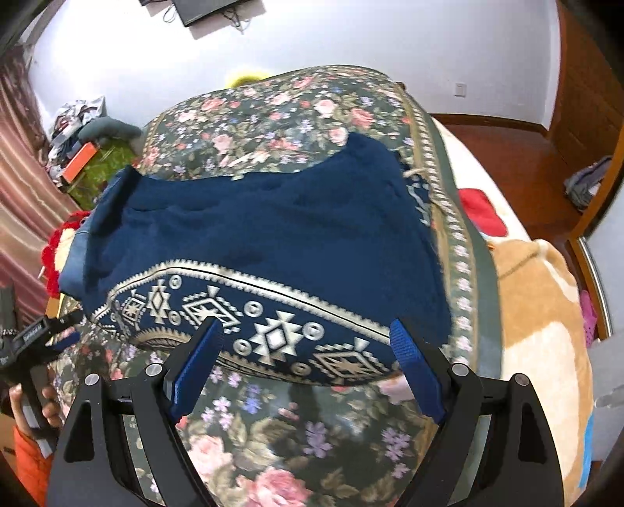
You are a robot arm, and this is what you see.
Find which of the red cloth at (482, 211) and the navy garment at (273, 230) lies farther from the camera.
the red cloth

i need the depth for the floral bedspread at (281, 441)
(Unit: millimeters)
135 mm

Does the point at (419, 113) or the point at (493, 255) sit farther from the camera?
the point at (419, 113)

